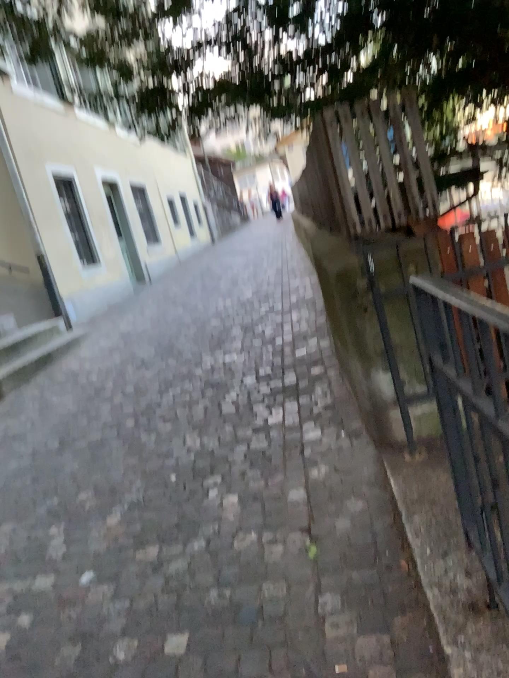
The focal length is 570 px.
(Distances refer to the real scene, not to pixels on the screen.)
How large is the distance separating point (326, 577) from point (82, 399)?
2.74 m

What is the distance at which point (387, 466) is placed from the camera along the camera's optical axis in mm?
2529

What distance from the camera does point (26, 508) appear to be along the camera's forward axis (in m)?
2.93

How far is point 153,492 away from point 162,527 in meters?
0.36

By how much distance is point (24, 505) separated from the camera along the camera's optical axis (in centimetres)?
296

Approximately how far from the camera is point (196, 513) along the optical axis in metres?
2.56

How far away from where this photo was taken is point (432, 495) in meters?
2.18

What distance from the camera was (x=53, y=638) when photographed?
203cm

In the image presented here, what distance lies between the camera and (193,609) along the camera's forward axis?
77.3 inches

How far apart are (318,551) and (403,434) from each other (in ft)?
2.43

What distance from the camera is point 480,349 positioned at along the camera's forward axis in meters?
1.12

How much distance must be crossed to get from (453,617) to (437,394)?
63 centimetres

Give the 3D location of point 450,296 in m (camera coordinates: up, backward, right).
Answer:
(0.07, -1.14, 0.40)

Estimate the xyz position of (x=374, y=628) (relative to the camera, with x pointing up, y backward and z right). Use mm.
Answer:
(-927, -1769, 377)

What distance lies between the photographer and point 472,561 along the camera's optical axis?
5.01 feet

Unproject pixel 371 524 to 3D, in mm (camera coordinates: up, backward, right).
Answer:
(-748, -2191, 457)
